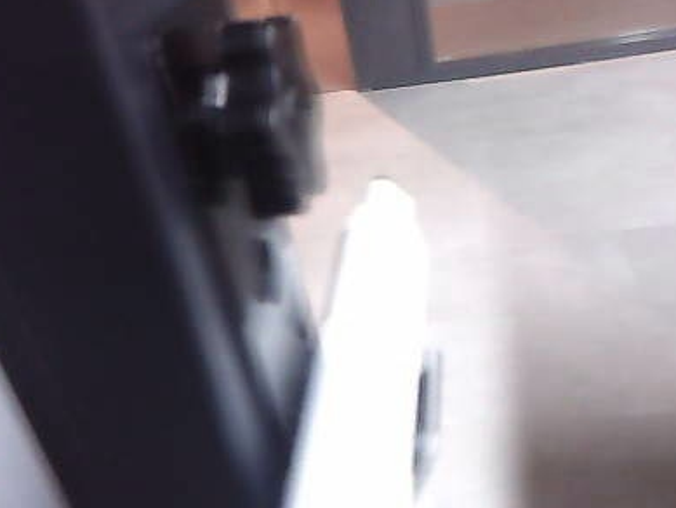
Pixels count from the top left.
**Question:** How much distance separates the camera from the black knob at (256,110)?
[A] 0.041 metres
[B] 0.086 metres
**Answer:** B

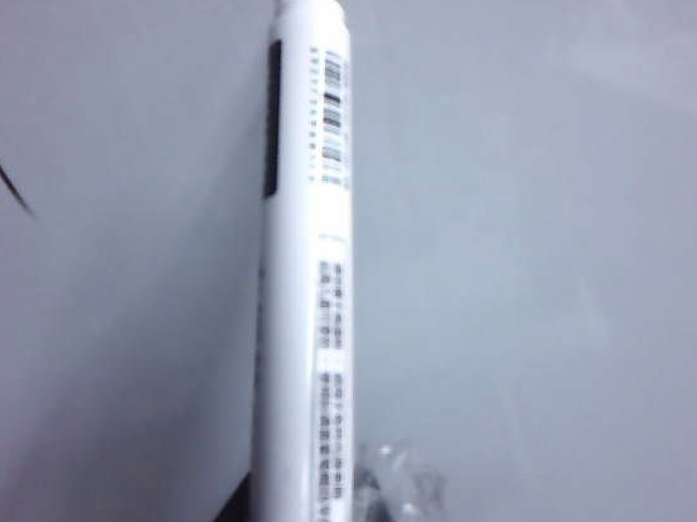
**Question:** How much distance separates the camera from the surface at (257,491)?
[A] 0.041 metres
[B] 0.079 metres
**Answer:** B

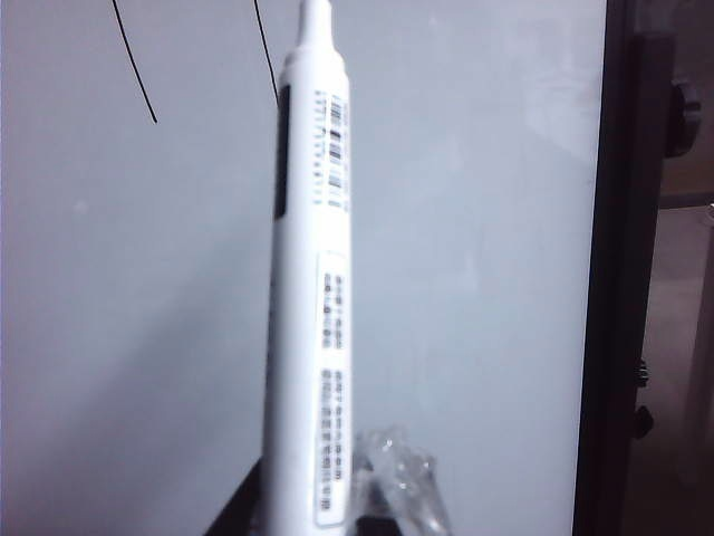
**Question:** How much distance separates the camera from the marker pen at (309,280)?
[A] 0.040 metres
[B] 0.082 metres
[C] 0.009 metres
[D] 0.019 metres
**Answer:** B

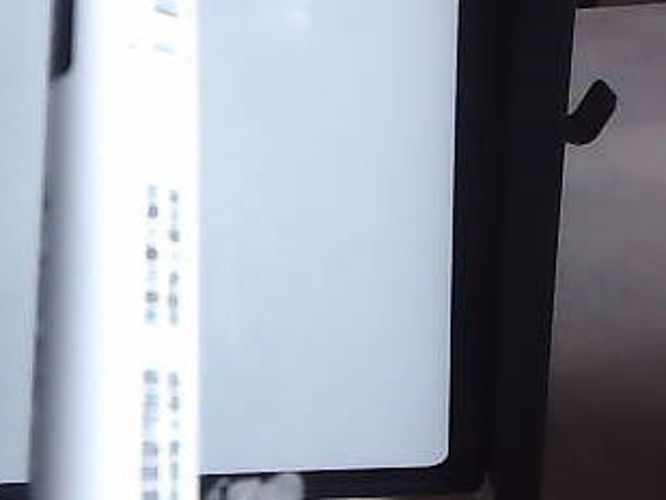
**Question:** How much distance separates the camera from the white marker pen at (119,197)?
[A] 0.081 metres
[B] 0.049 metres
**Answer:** A

